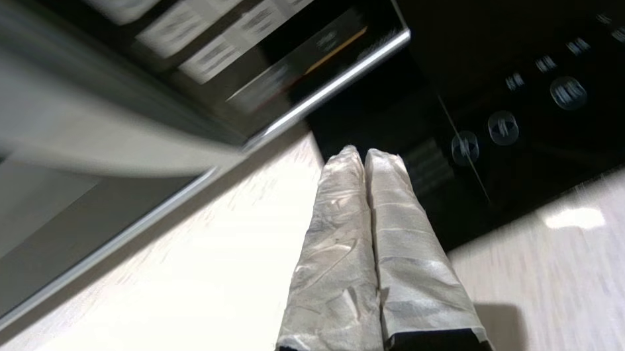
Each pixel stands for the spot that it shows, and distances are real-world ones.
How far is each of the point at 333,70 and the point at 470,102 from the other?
0.07 metres

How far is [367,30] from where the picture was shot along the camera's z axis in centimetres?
19.3

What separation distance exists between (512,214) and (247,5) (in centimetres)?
13.9

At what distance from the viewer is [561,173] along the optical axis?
0.18 meters

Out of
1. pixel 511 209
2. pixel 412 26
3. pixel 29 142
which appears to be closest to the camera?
pixel 29 142

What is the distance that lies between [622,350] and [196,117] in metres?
0.19

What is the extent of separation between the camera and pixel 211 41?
166 millimetres

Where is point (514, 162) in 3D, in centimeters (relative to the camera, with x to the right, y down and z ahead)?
(9.0, -0.6, 19.0)

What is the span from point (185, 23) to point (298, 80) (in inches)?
2.42

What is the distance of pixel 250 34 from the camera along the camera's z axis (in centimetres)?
17.1

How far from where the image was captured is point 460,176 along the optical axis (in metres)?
0.20

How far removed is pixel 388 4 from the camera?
0.19 m

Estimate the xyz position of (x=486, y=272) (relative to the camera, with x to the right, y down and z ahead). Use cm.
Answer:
(7.7, 4.3, 18.6)

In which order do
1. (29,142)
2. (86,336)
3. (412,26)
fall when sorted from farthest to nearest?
(86,336)
(412,26)
(29,142)

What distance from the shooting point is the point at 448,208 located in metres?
0.20

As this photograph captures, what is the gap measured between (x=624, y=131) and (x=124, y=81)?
0.20 metres

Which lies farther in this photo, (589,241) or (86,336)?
(86,336)

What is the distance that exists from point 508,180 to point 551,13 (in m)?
0.08

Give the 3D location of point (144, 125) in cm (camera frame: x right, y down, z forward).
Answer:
(-6.6, -2.0, 17.0)

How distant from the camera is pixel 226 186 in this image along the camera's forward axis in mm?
281

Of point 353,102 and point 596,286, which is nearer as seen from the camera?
point 596,286

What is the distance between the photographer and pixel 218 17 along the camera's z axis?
0.16 meters

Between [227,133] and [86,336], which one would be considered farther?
[86,336]
